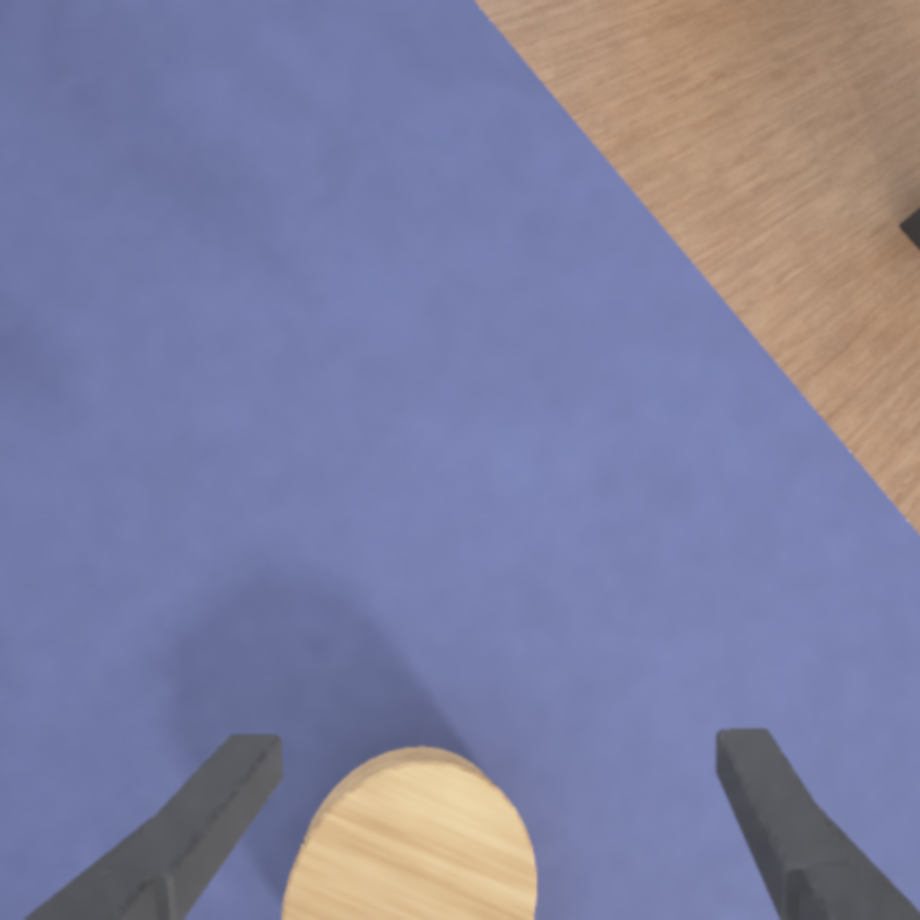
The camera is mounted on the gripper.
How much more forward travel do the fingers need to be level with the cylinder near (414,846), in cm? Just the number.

1.8

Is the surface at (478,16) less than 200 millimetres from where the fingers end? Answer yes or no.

no

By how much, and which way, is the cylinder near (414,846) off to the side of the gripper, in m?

left: 0.020

